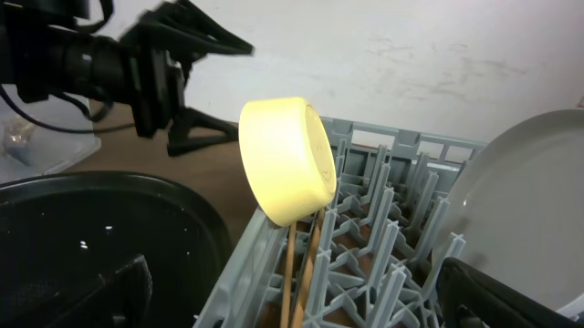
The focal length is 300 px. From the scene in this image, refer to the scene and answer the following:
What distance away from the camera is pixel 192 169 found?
1.590ft

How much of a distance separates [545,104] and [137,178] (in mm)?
685

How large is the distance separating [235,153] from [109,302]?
474 mm

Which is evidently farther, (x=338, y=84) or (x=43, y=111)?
(x=338, y=84)

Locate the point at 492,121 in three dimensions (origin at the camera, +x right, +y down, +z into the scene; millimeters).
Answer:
(382, -78, 552)

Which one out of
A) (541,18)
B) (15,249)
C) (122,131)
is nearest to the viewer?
(15,249)

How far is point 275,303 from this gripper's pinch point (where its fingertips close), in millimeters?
203

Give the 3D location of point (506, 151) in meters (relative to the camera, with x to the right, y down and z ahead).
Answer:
(0.221, -0.011, 0.298)

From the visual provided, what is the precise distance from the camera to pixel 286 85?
2.003 ft

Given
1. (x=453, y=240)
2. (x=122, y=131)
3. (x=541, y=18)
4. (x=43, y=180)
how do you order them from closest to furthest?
1. (x=453, y=240)
2. (x=43, y=180)
3. (x=541, y=18)
4. (x=122, y=131)

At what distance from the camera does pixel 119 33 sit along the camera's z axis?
25.25 inches

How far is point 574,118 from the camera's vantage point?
233 mm

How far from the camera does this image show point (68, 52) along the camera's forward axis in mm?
243

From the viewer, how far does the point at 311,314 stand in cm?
24.3

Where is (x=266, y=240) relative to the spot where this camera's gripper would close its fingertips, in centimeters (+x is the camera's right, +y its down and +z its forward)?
(-1.9, 3.2, 16.2)

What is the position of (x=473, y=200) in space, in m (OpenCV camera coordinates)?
(0.202, 0.042, 0.323)

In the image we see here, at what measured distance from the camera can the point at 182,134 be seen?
0.310 metres

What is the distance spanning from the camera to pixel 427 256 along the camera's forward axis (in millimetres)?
326

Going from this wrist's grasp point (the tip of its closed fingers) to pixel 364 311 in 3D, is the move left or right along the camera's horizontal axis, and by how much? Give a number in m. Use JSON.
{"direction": "right", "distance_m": 0.069}

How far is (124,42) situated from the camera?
9.23 inches

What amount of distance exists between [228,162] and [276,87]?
0.205 meters

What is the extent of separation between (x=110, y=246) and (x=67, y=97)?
160 mm

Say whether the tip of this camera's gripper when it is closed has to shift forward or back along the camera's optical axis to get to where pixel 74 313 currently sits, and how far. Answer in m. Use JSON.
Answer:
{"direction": "back", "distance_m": 0.032}

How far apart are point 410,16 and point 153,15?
44.6 centimetres

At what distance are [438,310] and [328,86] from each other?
43.7 cm

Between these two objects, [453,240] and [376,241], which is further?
[376,241]

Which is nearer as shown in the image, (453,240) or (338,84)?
(453,240)
